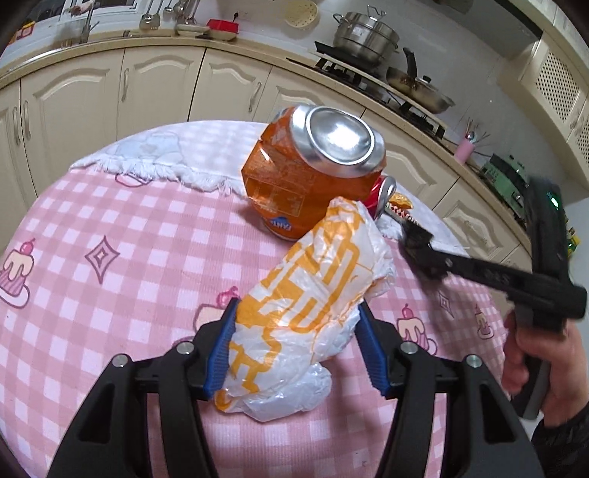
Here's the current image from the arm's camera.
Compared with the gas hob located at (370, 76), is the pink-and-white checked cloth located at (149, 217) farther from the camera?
nope
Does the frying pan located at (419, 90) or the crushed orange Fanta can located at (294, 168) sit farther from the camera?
frying pan
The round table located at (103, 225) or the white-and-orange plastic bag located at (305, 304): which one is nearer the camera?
white-and-orange plastic bag
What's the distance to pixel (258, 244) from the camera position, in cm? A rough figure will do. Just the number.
17
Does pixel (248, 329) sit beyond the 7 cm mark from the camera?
yep
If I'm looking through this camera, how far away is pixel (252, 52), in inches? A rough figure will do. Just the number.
28
